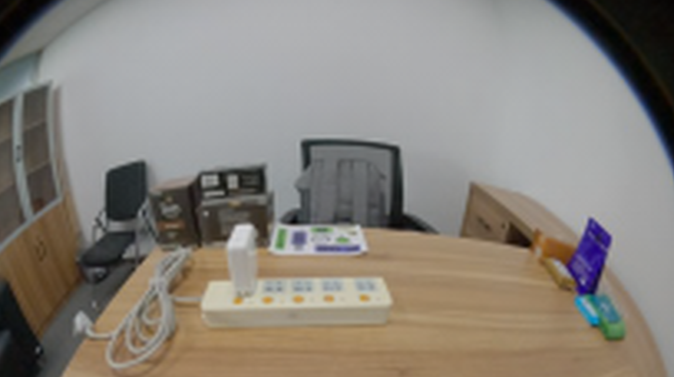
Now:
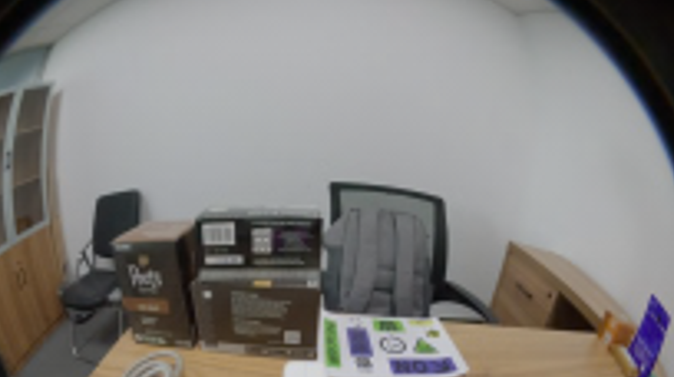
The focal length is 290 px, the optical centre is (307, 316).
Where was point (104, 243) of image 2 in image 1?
[115, 208]
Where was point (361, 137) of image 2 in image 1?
[334, 99]
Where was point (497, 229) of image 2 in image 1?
[466, 174]
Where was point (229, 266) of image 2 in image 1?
[217, 196]
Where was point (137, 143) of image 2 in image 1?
[138, 122]
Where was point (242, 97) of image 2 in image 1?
[228, 75]
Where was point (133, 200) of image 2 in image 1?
[140, 169]
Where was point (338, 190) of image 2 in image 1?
[309, 146]
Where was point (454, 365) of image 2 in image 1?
[359, 248]
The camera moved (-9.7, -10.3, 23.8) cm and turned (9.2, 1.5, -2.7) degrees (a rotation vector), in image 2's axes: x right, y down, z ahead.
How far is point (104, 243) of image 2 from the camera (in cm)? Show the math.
Same point in image 1: (115, 208)
Lens distortion: too large to triangulate
Estimated depth ≈ 134.7 cm
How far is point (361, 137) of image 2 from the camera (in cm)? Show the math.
Same point in image 1: (334, 99)
Lens distortion: too large to triangulate
Estimated depth ≈ 118.5 cm
